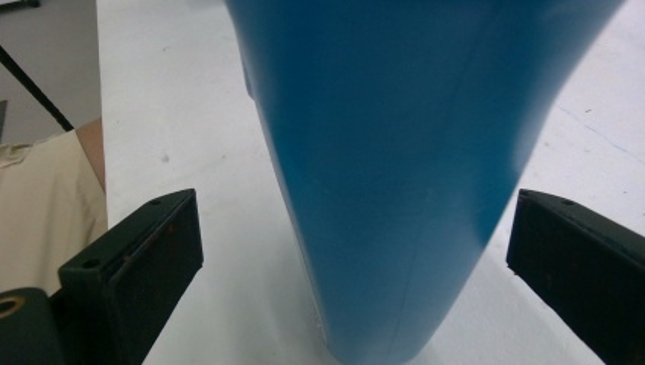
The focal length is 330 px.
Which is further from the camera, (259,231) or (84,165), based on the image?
(84,165)

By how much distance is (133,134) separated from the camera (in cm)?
24.5

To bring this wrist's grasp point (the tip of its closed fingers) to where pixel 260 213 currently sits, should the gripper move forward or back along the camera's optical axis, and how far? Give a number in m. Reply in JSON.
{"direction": "forward", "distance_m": 0.081}

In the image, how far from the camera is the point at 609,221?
7.3 centimetres

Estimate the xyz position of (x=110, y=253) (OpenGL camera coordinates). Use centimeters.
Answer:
(-4.0, -1.3, -6.2)

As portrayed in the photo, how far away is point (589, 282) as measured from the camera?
0.069 metres

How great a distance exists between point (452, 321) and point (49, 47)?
2.494 meters

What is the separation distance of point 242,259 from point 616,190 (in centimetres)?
21.6

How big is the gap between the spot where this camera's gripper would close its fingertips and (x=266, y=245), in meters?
0.084

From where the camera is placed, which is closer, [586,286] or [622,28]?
[586,286]

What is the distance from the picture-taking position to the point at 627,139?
213 mm

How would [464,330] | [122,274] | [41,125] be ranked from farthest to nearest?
[41,125], [464,330], [122,274]

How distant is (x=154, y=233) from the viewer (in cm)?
7.1

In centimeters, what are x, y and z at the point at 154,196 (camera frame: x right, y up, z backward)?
(-10.5, -0.9, -20.7)

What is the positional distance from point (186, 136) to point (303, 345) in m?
0.166

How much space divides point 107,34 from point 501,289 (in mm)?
418

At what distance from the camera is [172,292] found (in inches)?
3.07

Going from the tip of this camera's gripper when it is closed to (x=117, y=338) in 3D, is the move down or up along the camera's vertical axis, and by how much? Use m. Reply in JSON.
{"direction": "down", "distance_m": 0.022}

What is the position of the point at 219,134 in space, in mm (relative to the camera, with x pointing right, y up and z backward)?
(-73, 34, -237)

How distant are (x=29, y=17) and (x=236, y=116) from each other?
2.810 m

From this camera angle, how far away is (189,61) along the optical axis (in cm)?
29.9

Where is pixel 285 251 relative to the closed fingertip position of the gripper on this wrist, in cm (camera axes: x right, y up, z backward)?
(-2.9, -3.1, -6.6)

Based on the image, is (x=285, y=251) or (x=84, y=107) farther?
(x=84, y=107)

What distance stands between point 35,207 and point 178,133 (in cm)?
20.6

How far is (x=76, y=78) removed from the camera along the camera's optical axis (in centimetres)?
165.6

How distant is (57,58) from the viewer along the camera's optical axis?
178.9 centimetres

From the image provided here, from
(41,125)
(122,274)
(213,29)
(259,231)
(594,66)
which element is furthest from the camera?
(41,125)
